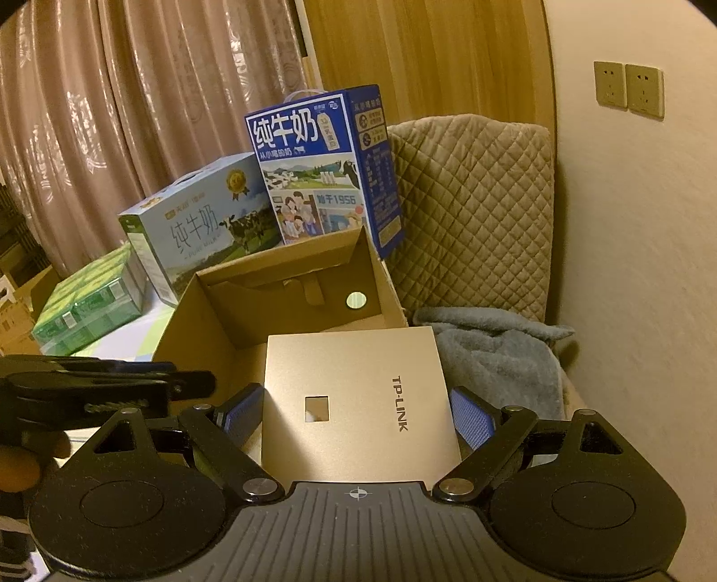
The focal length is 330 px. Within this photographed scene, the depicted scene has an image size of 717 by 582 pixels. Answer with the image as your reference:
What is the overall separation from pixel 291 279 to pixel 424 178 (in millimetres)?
347

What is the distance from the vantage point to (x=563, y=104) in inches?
20.68

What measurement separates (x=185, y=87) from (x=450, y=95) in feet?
3.980

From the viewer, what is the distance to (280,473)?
4.52 inches

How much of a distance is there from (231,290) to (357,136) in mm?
269

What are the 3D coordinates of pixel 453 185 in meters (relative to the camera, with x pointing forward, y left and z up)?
(0.588, -0.184, 0.237)

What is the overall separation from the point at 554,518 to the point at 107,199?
1871mm

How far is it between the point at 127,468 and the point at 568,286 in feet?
2.953

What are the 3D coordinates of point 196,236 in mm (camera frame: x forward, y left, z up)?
(521, 276, 127)

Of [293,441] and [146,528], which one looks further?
[293,441]

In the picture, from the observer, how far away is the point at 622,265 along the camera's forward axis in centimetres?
51.2

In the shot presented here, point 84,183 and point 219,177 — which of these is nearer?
point 219,177

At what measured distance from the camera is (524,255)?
2.184 ft

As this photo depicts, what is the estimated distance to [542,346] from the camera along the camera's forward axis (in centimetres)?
60.7

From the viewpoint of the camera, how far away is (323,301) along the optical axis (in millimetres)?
411

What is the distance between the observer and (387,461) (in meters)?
0.118

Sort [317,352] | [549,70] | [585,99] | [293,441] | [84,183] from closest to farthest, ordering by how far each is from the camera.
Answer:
[293,441], [317,352], [585,99], [549,70], [84,183]

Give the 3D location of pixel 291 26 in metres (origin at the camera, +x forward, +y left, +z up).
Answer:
(0.960, 0.260, 1.133)

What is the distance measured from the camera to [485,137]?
546 millimetres

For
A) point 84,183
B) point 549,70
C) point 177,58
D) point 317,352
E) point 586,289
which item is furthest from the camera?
point 84,183

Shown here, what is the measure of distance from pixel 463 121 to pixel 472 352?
451 mm

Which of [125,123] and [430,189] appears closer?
[430,189]

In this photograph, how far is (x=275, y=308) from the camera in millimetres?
409
